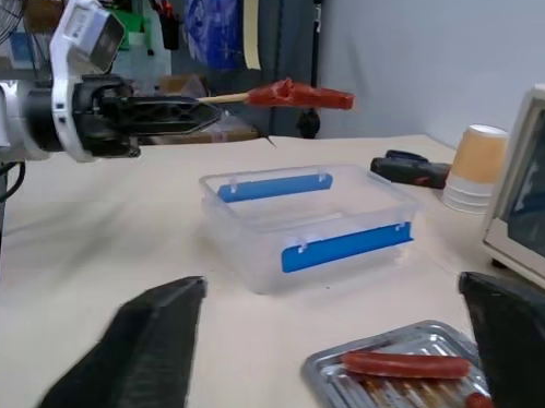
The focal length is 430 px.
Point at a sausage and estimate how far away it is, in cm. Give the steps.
Location: (378, 363)
Edge pixels: (343, 362), (468, 369)
Apparent size = √((468 - 343)² + (369 - 362)²) = 125 px
Real size ≈ 9.1 cm
Depth = focal length · real size / apparent size = 430 · 9.1 / 125 = 31.3 cm
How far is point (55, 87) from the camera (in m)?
0.315
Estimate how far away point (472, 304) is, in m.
0.098
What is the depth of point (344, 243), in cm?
39.5
